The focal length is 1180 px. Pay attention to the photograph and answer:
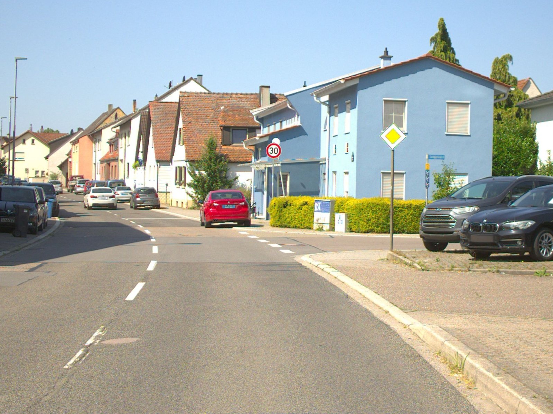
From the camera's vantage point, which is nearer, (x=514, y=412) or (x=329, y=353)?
(x=514, y=412)

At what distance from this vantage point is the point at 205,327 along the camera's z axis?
12614 mm

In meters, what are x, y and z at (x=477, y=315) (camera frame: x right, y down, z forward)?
(2.30, 1.24, 13.55)

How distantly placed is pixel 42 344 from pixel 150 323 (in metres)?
1.82

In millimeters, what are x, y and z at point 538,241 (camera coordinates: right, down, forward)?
(4704, 618, 21242)

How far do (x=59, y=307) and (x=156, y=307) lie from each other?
1.22 meters

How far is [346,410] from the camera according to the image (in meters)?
8.11

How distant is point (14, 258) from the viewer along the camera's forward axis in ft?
81.8

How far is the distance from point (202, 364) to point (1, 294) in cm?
737

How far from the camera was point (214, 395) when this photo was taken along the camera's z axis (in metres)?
8.69

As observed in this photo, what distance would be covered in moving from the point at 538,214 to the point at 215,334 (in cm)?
1076

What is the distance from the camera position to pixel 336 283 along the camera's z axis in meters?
18.5

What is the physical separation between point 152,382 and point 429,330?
3627 millimetres

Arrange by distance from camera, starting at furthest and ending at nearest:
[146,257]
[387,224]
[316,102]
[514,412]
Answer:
[316,102] → [387,224] → [146,257] → [514,412]

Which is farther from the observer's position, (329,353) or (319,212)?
(319,212)

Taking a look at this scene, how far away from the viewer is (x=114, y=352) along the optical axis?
35.6ft

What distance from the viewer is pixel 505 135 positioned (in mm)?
54897

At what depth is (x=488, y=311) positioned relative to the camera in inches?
548

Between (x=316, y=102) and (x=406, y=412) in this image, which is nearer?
(x=406, y=412)

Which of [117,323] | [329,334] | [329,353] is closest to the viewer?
[329,353]

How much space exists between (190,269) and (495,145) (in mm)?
26274

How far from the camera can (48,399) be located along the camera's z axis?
847 cm

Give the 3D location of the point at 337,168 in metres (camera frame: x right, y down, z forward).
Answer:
(2.61, -1.64, 50.78)
